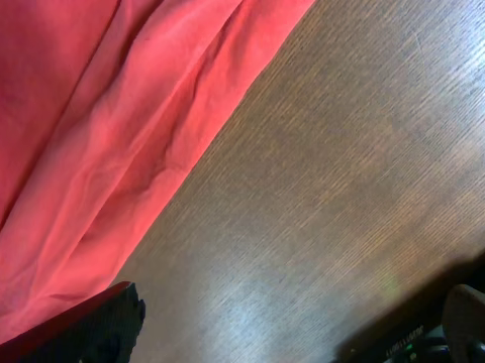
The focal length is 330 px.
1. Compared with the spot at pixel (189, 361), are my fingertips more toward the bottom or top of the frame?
top
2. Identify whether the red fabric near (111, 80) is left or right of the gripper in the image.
left
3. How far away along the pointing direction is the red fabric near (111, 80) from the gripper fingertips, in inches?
approximately 5.0 inches
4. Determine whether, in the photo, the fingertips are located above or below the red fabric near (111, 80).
below
